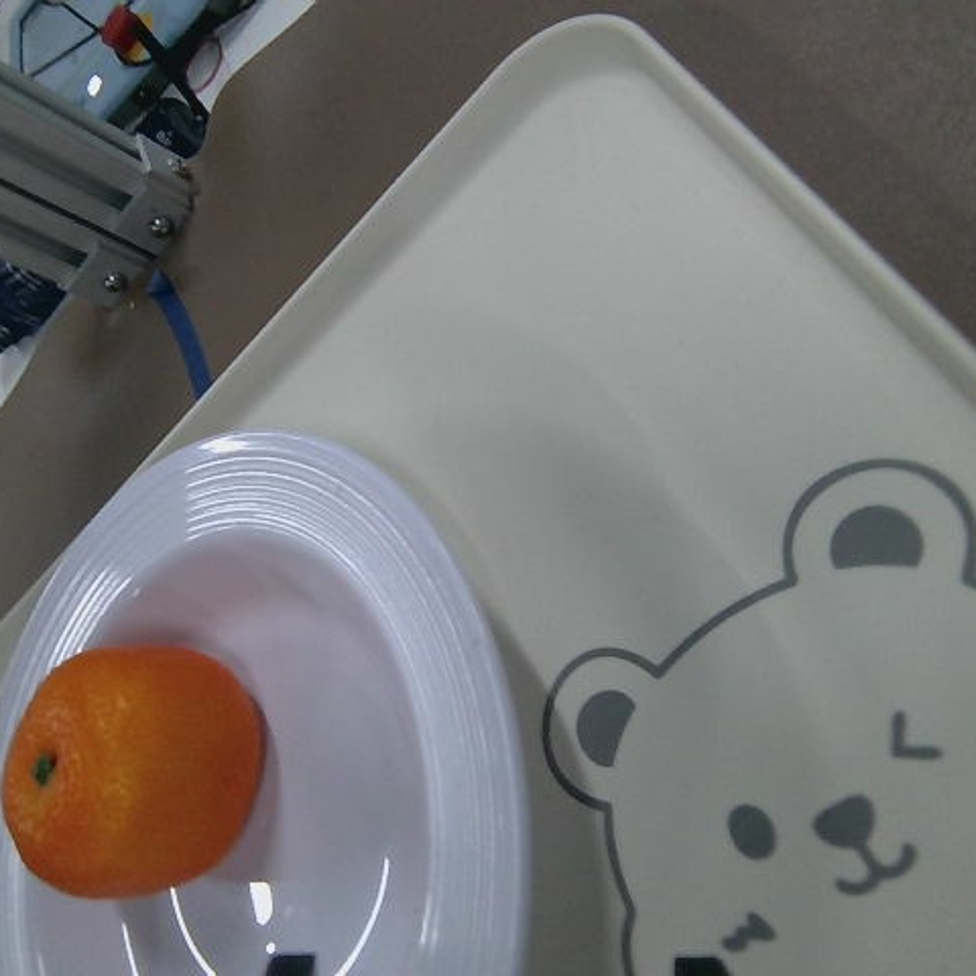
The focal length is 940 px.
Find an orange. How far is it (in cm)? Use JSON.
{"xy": [135, 761], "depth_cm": 24.2}
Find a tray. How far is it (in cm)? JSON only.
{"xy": [686, 432], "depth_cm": 21.9}
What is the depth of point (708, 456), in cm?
21.4
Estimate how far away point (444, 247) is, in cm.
28.5
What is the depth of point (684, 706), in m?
0.203
